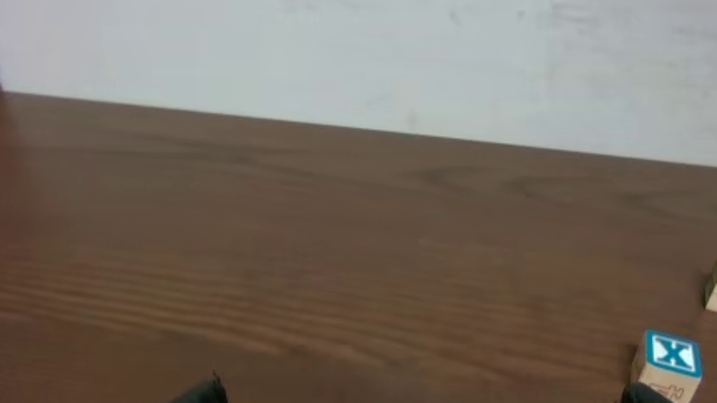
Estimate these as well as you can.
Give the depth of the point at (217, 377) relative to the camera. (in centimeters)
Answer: 31.3 cm
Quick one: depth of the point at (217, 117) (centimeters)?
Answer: 64.8 cm
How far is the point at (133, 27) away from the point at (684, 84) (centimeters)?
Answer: 58.9 cm
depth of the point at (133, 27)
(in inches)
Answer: 24.6 in
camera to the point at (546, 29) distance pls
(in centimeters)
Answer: 52.8 cm
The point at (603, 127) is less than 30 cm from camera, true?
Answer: No
